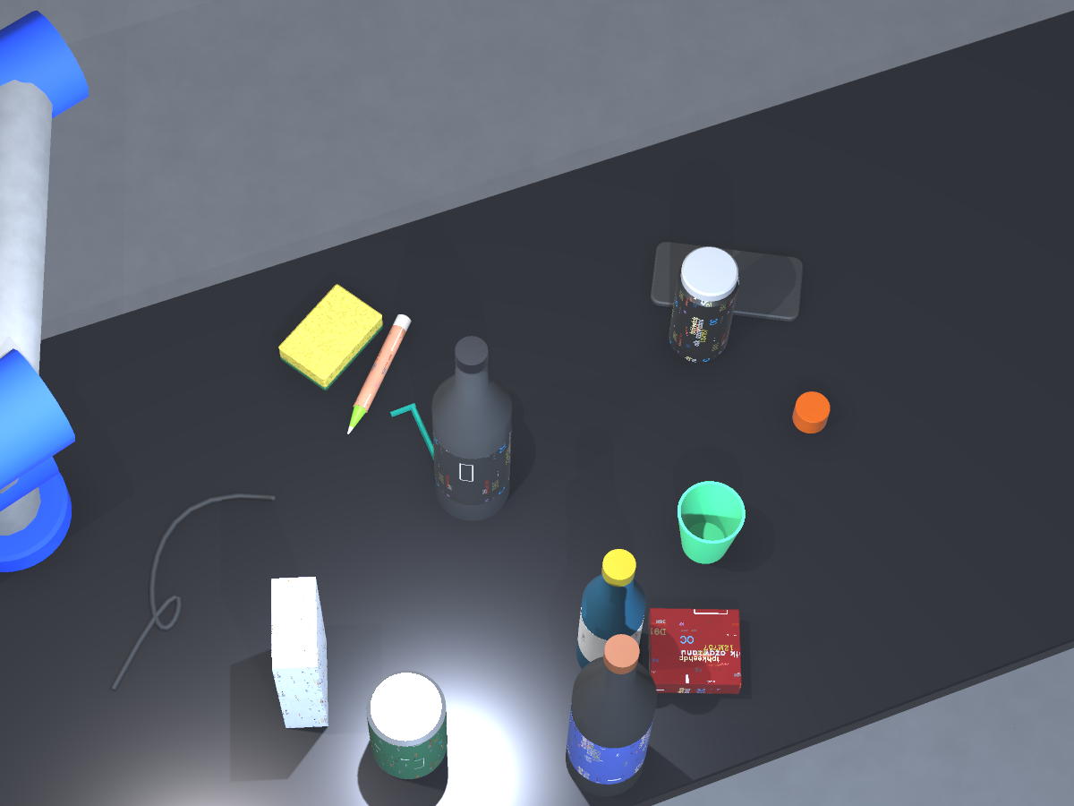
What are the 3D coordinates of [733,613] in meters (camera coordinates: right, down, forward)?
(0.193, 0.207, 2.291)

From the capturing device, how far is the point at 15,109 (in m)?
2.143

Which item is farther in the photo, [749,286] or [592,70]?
[592,70]

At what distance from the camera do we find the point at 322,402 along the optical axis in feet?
7.921

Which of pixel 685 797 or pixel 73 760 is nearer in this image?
pixel 73 760

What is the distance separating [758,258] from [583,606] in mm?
509

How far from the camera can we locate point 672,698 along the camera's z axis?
2281 mm

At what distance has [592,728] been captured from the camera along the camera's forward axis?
2.070m

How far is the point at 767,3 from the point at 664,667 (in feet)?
4.894

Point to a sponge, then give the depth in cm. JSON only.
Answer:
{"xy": [330, 337], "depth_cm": 241.7}

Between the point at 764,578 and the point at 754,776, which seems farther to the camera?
the point at 754,776

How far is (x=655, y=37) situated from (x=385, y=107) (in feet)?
1.362

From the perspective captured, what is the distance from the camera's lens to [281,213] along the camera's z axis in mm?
3291

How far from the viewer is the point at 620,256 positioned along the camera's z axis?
2499mm

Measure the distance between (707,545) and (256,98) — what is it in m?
1.366

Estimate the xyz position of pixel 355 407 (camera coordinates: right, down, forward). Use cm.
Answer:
(-18.7, 0.5, 239.8)

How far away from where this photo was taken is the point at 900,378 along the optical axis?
8.011ft

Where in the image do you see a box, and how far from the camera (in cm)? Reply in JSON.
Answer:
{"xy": [694, 650], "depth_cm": 227.3}

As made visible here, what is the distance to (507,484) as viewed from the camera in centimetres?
234.3
